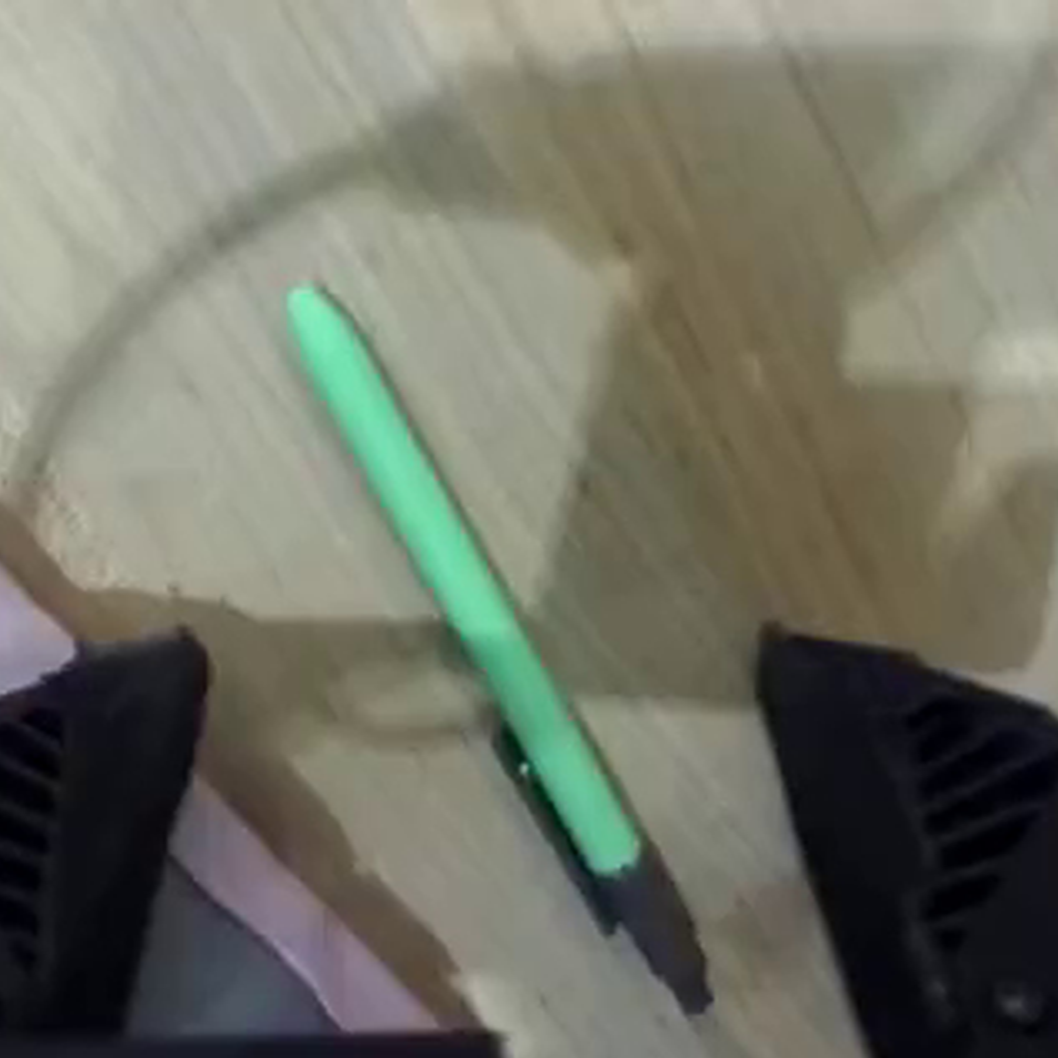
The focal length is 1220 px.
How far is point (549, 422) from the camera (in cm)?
20.2
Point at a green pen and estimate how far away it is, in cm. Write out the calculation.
Pixel: (629, 886)
Edges: (290, 296), (698, 1013)
Apparent size = √((698 - 290)² + (1013 - 296)²) = 825 px
Physical size ≈ 14.7 cm
Distance = focal length × physical size / apparent size = 1220 × 14.7 / 825 = 21.7 cm
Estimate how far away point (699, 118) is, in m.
0.186
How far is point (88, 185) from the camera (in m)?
0.198
